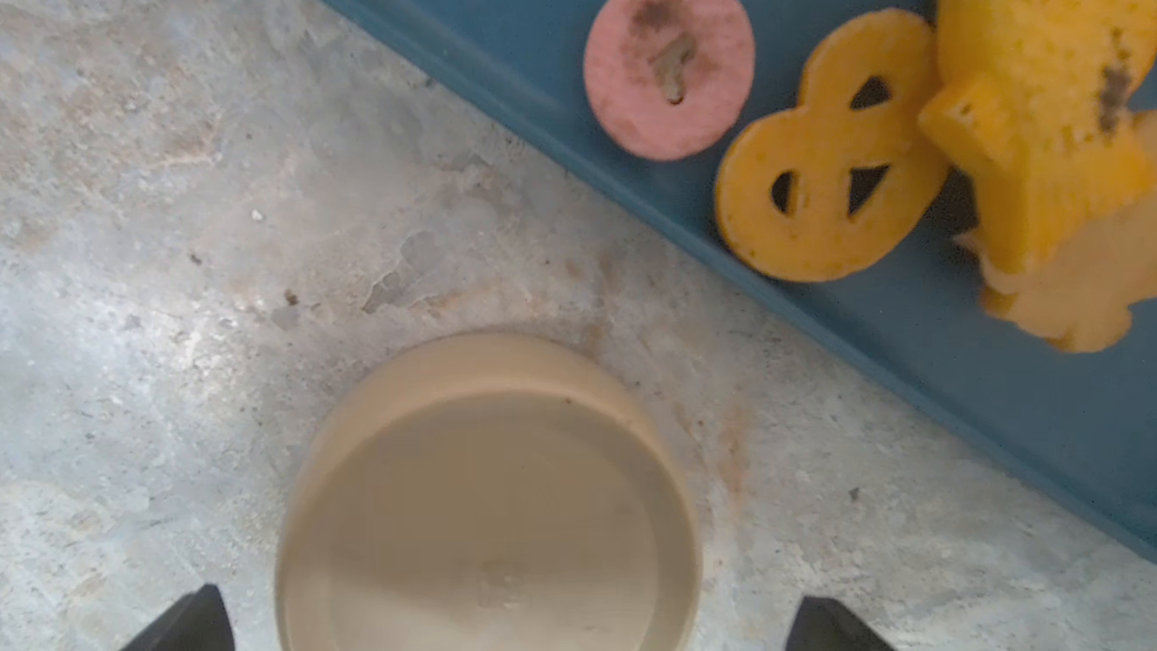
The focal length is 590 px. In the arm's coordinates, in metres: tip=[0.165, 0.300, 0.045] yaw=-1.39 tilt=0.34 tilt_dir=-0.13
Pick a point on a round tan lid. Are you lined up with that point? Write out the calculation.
Round tan lid: at (489, 566)
Going straight down, the gripper lands at: (504, 584)
Gap right in the picture ≈ -0.002 m
Gap up in the picture ≈ 0.003 m
Picture right, in the arm's axes = (cos(yaw), sin(yaw)) = (cos(-1.39), sin(-1.39)) = (0.180, -0.984)
Picture up, in the arm's axes = (-sin(yaw), cos(yaw)) = (0.984, 0.180)
Move = gap right * picture right + gap up * picture up = -0.002 * (0.180, -0.984) + 0.003 * (0.984, 0.180) = (0.003, 0.003) m
Goal = tip + move = (0.165, 0.300) + (0.003, 0.003) = (0.168, 0.303) m
Length of the move = sqrt(0.003^2 + 0.003^2) = 0.004 m
Lined up (within 0.02 m)? 0.004 < 0.02, so yes
